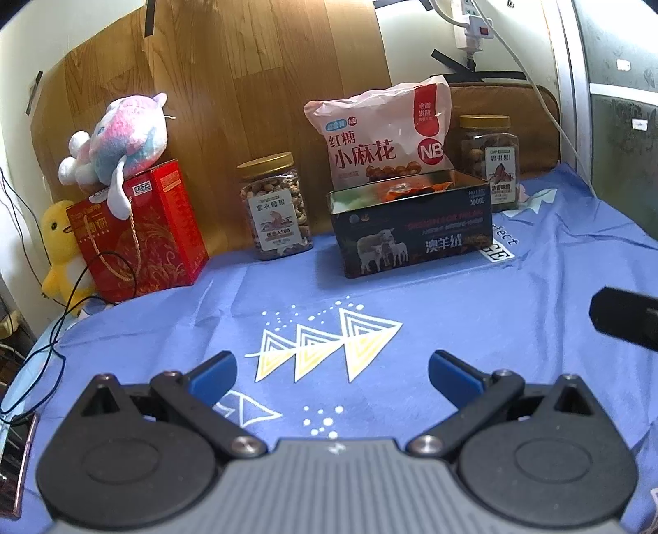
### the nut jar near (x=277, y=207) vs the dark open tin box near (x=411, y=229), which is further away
The nut jar, it's more distant.

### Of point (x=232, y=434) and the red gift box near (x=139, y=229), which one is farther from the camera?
The red gift box near (x=139, y=229) is the farther one.

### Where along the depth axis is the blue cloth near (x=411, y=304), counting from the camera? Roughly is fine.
Looks like 303 millimetres.

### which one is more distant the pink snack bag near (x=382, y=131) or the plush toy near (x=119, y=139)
The pink snack bag, it's more distant.

